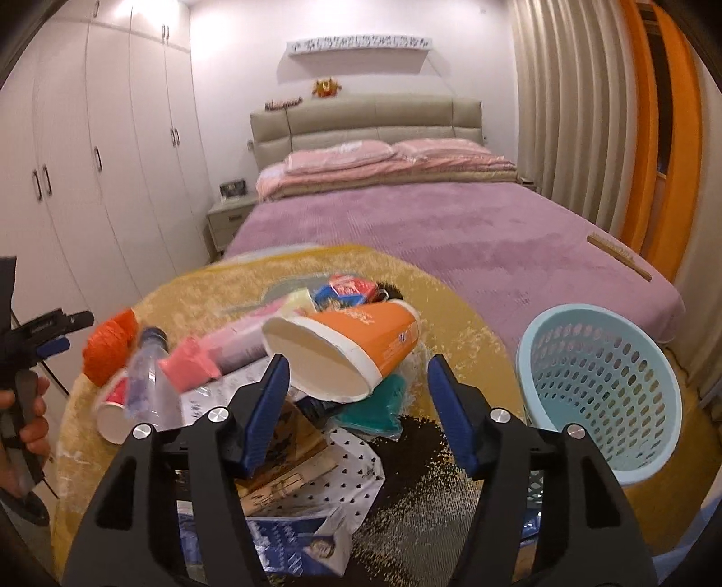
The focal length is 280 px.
> From the camera's point of view, which is nearer: the spot at pixel column 480, row 255 or the spot at pixel column 522, row 300?
A. the spot at pixel column 522, row 300
B. the spot at pixel column 480, row 255
A
> Can you tell me which is farther away, the spot at pixel column 390, row 343 or the spot at pixel column 123, row 334?
A. the spot at pixel column 390, row 343
B. the spot at pixel column 123, row 334
B
> how far is it the spot at pixel column 150, row 384 to the spot at pixel column 480, row 255
A. 440 mm
B. 829 mm
B
